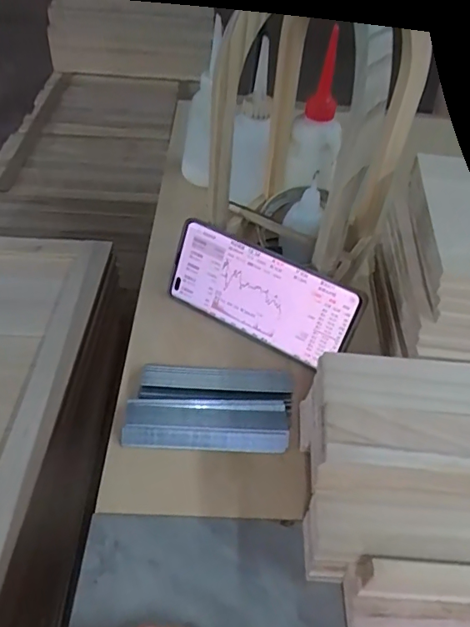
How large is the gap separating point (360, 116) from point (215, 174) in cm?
12.9

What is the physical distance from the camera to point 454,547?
0.914 feet

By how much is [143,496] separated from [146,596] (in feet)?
0.194

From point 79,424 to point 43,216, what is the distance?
0.668m

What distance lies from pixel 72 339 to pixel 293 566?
0.317 meters

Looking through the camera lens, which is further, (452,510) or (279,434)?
(279,434)

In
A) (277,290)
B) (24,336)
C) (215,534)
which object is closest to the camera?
(215,534)

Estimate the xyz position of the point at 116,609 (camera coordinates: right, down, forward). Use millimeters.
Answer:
(-67, 167, 278)

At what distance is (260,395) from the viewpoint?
370mm

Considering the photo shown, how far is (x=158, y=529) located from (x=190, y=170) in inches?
15.56

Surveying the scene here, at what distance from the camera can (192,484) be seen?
330 mm

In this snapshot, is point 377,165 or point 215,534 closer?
point 215,534

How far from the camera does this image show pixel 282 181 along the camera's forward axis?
0.501 metres

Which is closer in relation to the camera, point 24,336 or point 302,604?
point 302,604

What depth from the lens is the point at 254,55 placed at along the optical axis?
1.486 ft

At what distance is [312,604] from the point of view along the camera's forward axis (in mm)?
287

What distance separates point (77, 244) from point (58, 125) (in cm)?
74.8

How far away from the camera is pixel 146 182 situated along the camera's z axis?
3.687ft

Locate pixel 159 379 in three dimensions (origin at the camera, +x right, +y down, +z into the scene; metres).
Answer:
(-0.057, 0.050, 0.374)

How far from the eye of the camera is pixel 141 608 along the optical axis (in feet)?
0.916

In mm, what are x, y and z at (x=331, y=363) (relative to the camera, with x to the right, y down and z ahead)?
(61, 32, 314)

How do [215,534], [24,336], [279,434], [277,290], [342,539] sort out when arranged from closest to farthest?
[342,539]
[215,534]
[279,434]
[277,290]
[24,336]

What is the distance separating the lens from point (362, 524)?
11.06 inches
